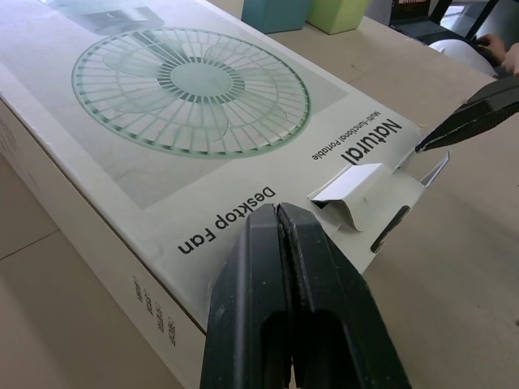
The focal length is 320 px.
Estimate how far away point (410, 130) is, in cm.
17.9
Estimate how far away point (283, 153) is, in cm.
14.4
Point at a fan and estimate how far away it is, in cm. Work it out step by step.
Pixel: (186, 92)
Endpoints: (73, 77), (309, 108)
Span in the image = sqrt((309 - 73)^2 + (108 - 77)^2) = 238 px
Actual span: about 11.0 cm
Distance from the camera = focal length * actual span / span in the image = 320 * 11.0 / 238 = 14.8 cm
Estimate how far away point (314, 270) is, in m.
0.06
